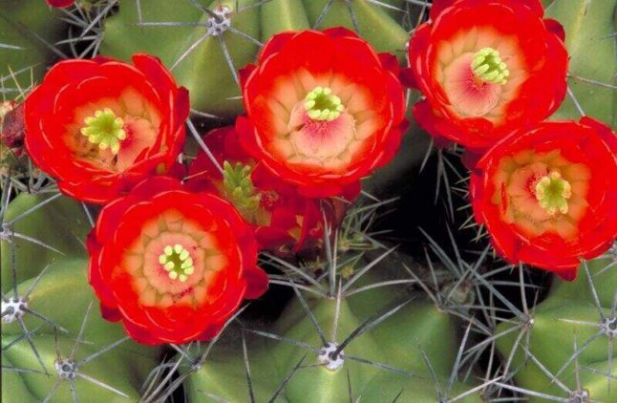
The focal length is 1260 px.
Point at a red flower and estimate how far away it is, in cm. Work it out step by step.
Location: (172, 263)
Opposite edges: (88, 240), (265, 287)
Apparent size = sqrt((265 - 88)**2 + (287 - 240)**2) = 183 px
Physical size ~ 4.6 cm
Depth = focal length * physical size / apparent size = 1260 * 4.6 / 183 = 31.7 cm
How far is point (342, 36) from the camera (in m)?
0.312
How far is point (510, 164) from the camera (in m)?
0.341
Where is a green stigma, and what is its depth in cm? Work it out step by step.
Location: (241, 188)
Opposite edges: (226, 161), (251, 220)
Apparent size = sqrt((251 - 226)**2 + (220 - 161)**2) = 64 px
Physical size ~ 1.7 cm
Depth = focal length * physical size / apparent size = 1260 * 1.7 / 64 = 33.5 cm
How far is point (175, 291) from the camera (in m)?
0.325
